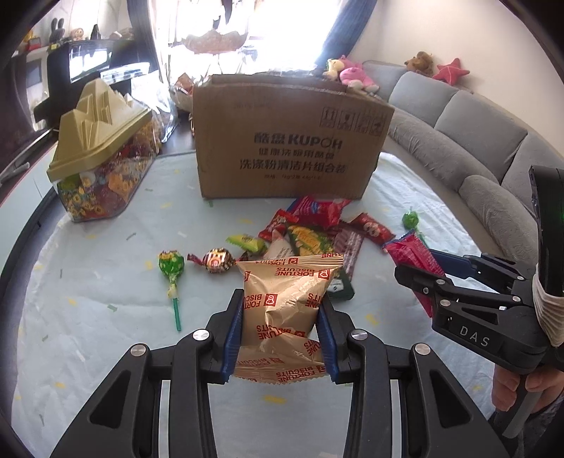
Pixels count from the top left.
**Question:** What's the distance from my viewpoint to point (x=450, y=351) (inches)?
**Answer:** 5.9in

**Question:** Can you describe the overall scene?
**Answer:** A table with a pale cover holds a pile of wrapped items in mixed colours, with a large box behind them and black gripper parts in the foreground. Another black robotic gripper reaches in from the right holding a red packet. Behind the table are a couch with soft toys and a bright window with blue curtains.

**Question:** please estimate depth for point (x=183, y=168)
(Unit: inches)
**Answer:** 12.9in

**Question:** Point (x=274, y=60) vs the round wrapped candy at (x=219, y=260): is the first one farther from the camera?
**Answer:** yes

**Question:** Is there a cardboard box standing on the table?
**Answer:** Yes, a cardboard box is standing on the table.

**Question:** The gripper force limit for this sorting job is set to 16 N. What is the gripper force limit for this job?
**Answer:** The gripper force limit is 16 N.

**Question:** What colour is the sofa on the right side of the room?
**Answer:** The sofa is grey.

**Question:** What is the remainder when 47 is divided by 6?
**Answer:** The remainder is 5.

